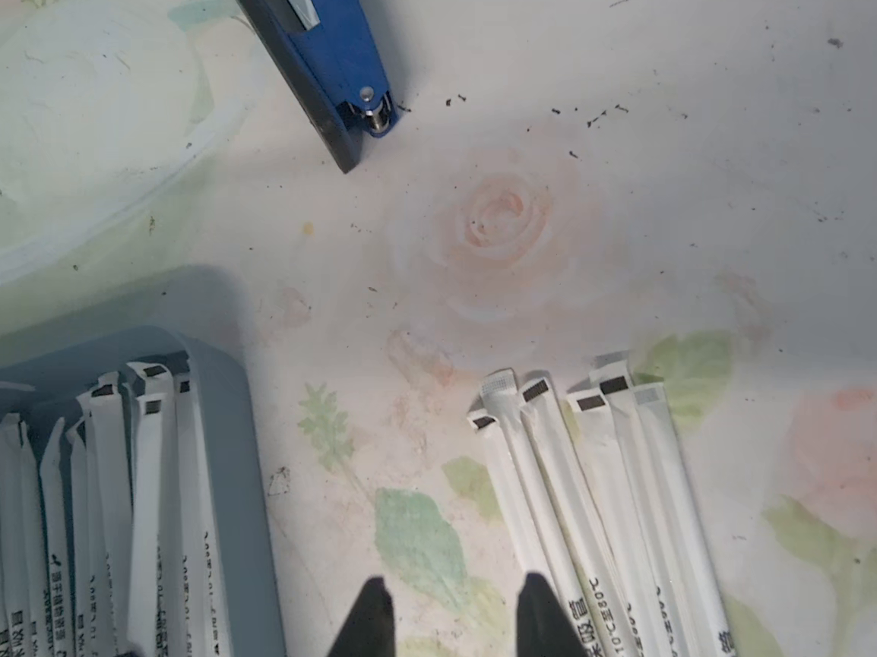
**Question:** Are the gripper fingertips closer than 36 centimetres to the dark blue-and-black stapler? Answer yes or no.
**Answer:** yes

